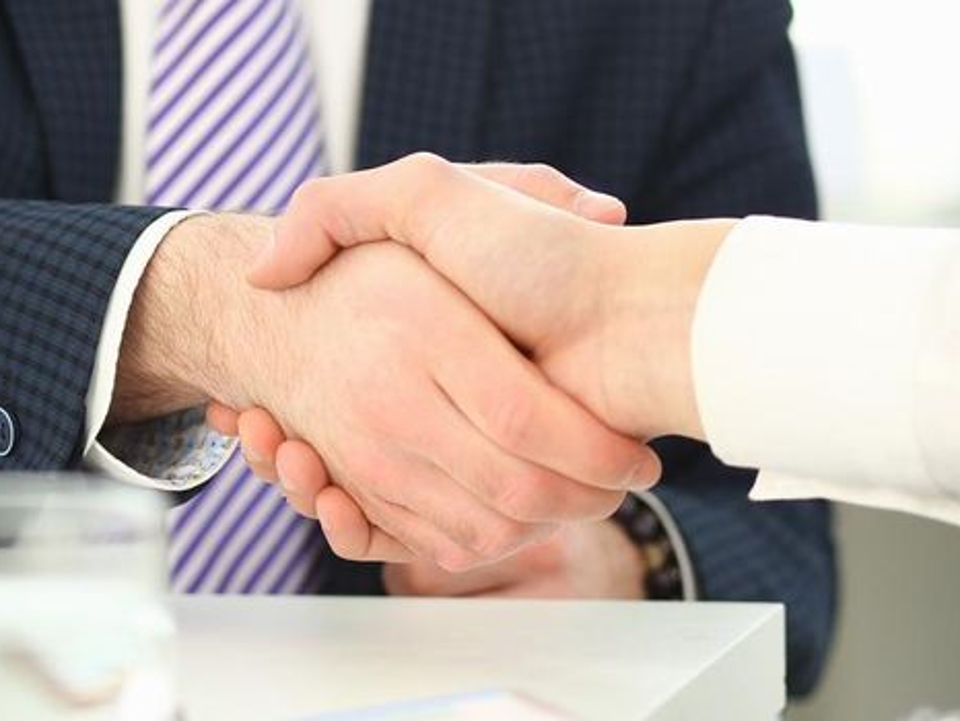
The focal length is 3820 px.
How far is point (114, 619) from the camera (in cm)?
88.8
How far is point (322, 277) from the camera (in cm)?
125.4
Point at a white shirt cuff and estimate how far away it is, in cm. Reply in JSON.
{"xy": [157, 437], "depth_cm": 135.4}
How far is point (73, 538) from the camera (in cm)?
88.7
